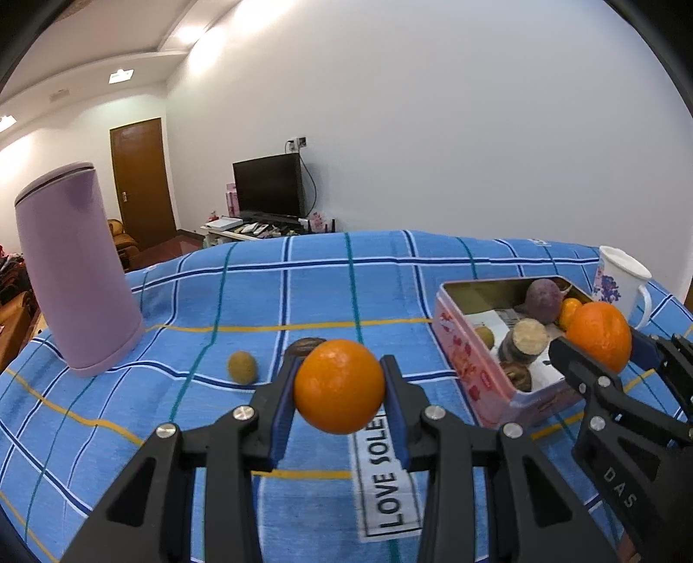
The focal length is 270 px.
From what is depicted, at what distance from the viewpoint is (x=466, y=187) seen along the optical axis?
42.02 inches

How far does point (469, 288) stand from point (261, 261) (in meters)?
0.239

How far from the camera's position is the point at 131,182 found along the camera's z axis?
2790 mm

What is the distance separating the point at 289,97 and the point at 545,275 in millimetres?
1866

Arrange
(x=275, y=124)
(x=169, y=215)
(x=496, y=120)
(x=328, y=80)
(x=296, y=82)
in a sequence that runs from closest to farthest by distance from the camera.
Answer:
(x=496, y=120) → (x=328, y=80) → (x=296, y=82) → (x=275, y=124) → (x=169, y=215)

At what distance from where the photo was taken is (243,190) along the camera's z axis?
1918 millimetres

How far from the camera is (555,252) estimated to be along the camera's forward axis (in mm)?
306

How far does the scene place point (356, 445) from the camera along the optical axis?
0.155 m

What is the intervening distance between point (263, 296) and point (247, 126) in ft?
7.103

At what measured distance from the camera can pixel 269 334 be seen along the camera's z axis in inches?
10.38

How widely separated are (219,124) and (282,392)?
2.814m

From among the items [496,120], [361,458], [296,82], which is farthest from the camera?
[296,82]

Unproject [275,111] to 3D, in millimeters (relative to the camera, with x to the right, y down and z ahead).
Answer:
(-465, -1349, 1549)

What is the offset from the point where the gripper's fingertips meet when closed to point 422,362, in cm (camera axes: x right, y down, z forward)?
(7.4, 2.3, 9.1)

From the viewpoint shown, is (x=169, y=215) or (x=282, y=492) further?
(x=169, y=215)

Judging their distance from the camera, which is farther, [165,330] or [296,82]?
[296,82]

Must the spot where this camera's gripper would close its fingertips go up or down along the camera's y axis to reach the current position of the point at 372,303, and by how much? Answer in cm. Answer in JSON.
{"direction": "up", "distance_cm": 2.7}

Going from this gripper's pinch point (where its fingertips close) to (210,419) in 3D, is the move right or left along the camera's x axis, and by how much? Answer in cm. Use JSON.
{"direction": "left", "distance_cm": 9.7}

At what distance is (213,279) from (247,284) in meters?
0.049

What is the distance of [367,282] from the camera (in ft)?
0.979

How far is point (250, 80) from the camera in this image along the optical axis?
5.045 feet

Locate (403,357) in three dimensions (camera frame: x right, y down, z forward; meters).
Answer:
(0.057, 0.054, 0.227)

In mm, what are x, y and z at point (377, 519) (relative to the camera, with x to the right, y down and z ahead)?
(21, 124, 107)

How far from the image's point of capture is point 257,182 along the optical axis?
1773 mm

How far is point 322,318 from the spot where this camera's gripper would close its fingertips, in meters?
0.148

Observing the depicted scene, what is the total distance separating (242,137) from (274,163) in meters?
0.692
